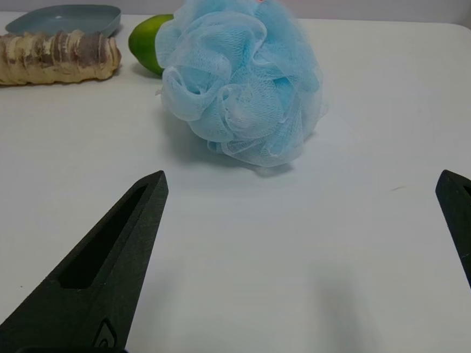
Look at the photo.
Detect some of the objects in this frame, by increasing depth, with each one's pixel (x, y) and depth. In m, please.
1. blue mesh bath sponge: [244, 76]; 0.237 m
2. gray plate: [105, 19]; 0.529 m

